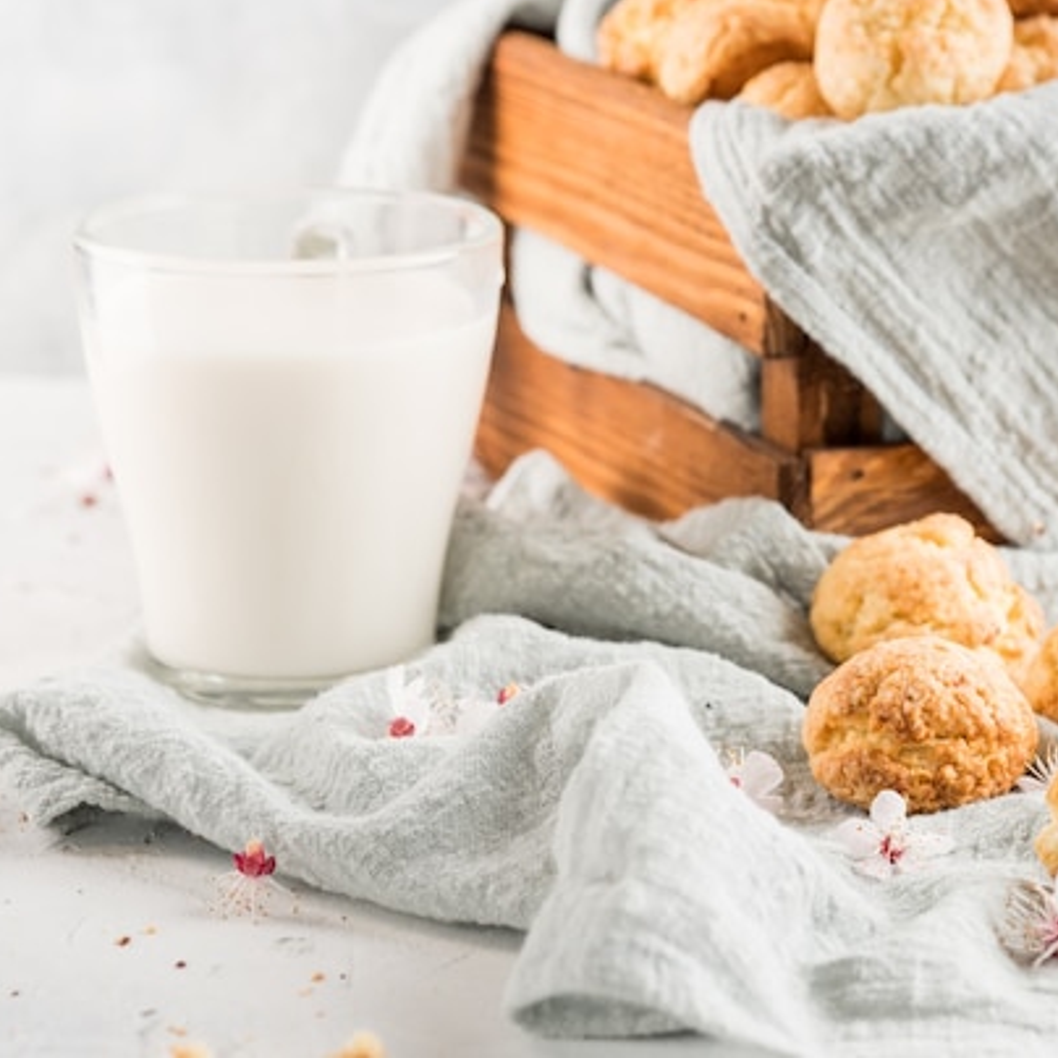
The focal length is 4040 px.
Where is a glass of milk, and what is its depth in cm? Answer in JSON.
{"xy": [289, 422], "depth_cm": 81.4}
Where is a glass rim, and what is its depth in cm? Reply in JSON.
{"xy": [289, 197], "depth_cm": 87.3}
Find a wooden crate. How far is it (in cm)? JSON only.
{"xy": [826, 417], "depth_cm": 87.1}
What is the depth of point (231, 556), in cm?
82.3
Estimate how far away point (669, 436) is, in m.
0.912
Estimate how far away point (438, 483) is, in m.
0.843
